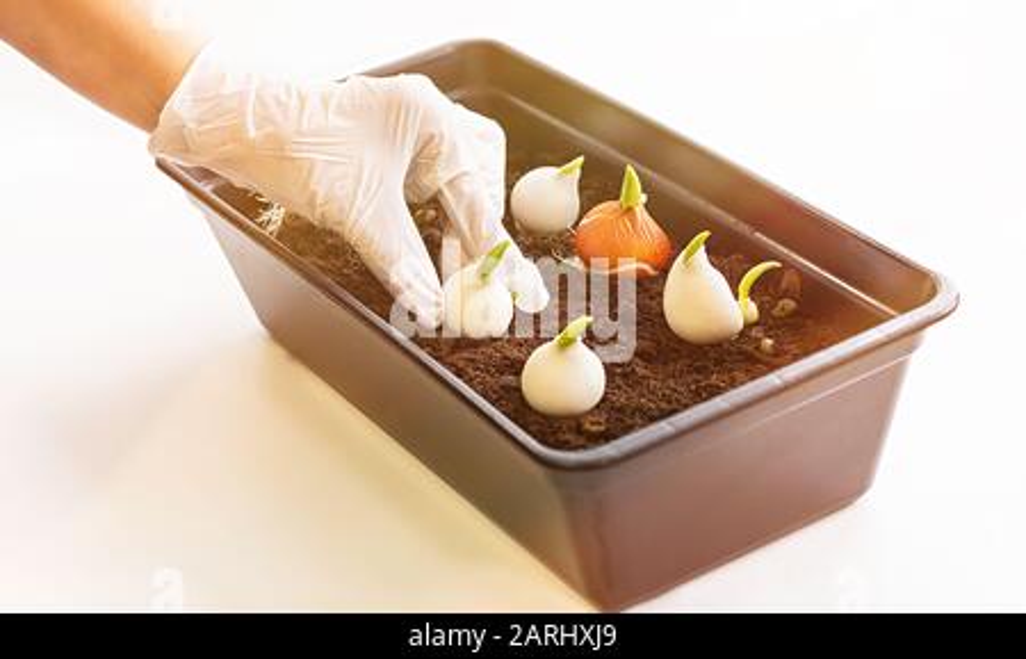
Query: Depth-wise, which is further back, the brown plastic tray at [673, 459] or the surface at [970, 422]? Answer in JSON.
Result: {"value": "surface at [970, 422]"}
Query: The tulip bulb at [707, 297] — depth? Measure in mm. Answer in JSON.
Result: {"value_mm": 1004}
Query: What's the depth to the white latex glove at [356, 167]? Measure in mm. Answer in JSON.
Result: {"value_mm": 1041}
